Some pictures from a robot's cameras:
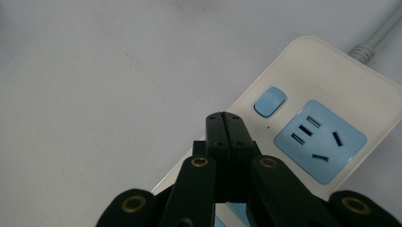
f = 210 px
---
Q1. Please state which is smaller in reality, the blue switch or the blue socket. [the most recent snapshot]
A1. The blue switch.

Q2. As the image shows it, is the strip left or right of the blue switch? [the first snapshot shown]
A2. Right.

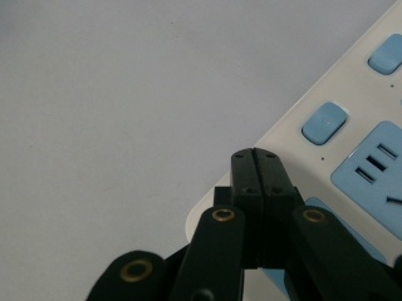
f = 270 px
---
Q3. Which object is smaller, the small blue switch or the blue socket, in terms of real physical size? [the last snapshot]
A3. The small blue switch.

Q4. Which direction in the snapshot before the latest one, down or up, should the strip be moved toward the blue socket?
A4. Down.

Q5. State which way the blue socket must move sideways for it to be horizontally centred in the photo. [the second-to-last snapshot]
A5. Left.

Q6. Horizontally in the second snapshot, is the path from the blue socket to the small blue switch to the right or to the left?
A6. Left.

